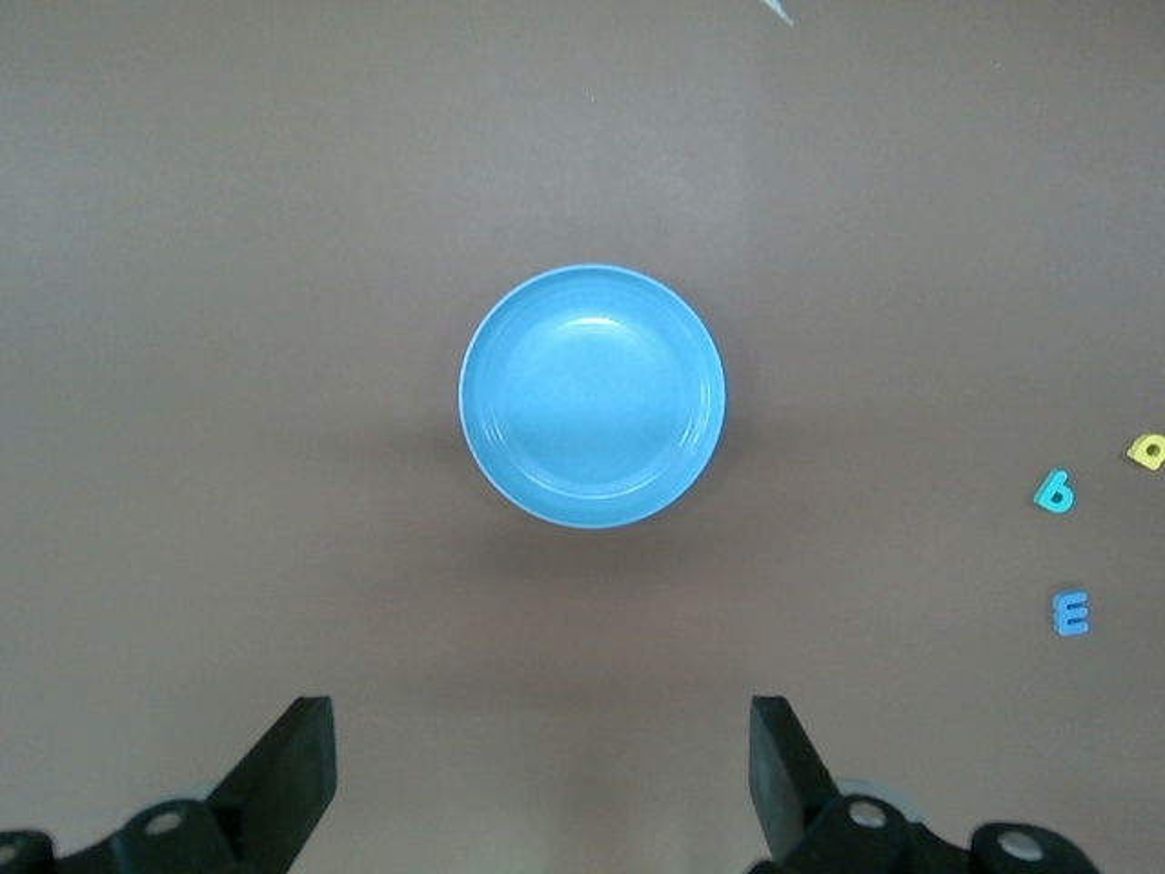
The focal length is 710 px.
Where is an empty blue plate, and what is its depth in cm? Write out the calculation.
Location: (592, 396)
Opposite edges: (459, 396), (725, 396)
Apparent span = 725 - 459 = 266 px
Actual span ~ 19.6 cm
Depth = focal length * actual span / apparent span = 710 * 19.6 / 266 = 52.3 cm
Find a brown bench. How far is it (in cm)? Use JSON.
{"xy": [219, 365], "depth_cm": 54.6}
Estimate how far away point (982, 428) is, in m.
0.549
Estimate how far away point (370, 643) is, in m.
0.597
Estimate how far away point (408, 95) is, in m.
0.501
